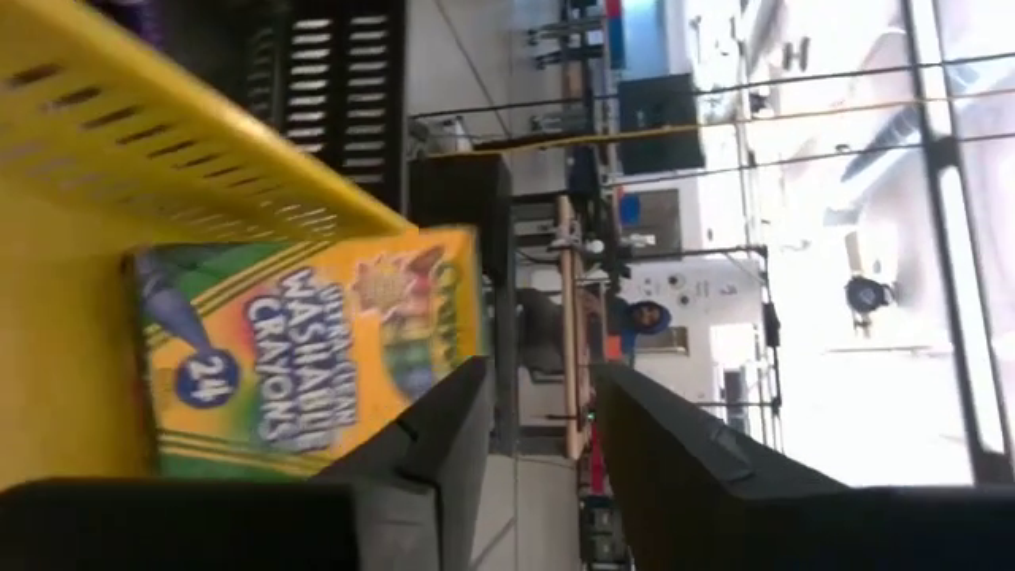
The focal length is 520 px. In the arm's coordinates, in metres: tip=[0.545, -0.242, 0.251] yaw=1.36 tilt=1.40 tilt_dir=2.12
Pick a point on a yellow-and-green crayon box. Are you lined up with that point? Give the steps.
Yellow-and-green crayon box: at (302, 364)
Going straight down, the gripper lands at: (125, 396)
Error right in the image ≈ 0.020 m
Error up in the image ≈ 0.012 m
Image right, in the arm's axes = (cos(yaw), sin(yaw)) = (cos(1.36), sin(1.36)) = (0.209, 0.978)
Image up, in the arm's axes = (-sin(yaw), cos(yaw)) = (-0.978, 0.209)
Move = error right · image right + error up · image up = 0.020 · (0.209, 0.978) + 0.012 · (-0.978, 0.209) = (-0.008, 0.022) m
Goal = tip + move = (0.545, -0.242) + (-0.008, 0.022) = (0.537, -0.220) m
Distance to move = √((-0.008)² + 0.022²) = 0.023 m
Lined up (within 0.02 m)? 0.023 ≥ 0.02, so no
